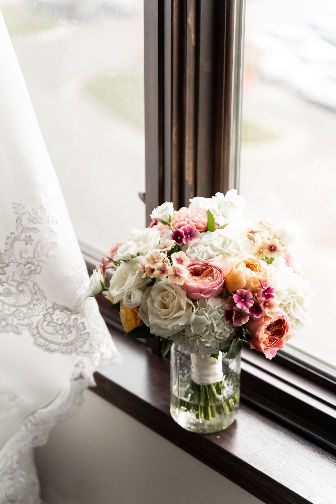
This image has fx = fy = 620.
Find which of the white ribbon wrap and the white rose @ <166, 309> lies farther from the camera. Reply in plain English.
The white ribbon wrap is the farther one.
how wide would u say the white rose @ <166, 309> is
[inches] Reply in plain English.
2.5 inches, roughly.
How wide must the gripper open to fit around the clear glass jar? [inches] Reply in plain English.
Best guess: 4.1 inches.
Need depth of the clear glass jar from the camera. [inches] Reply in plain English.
It's 34.4 inches away.
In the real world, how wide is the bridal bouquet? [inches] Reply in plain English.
I'd put it at 10.5 inches.
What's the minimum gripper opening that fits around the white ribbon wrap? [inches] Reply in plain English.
Around 1.7 inches, I'd say.
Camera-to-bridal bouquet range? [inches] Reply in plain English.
Approximately 28.9 inches.
